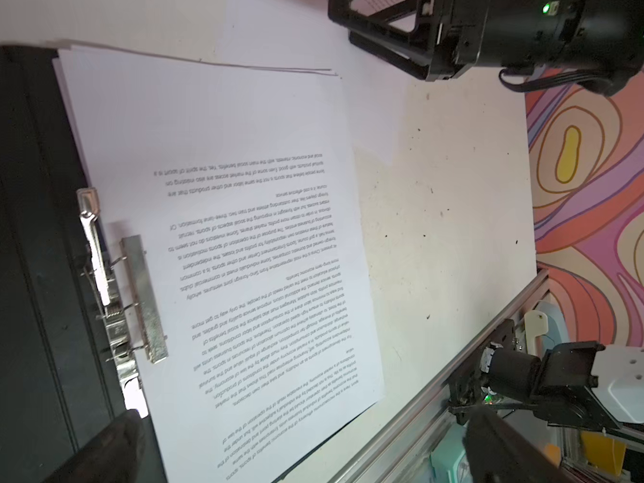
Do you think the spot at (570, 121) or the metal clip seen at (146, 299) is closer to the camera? the metal clip seen at (146, 299)
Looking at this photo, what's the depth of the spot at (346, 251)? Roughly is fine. 31 cm
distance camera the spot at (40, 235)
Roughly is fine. 16 cm
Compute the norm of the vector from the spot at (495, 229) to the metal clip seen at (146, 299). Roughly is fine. 51 cm
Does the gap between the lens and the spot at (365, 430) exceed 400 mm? no
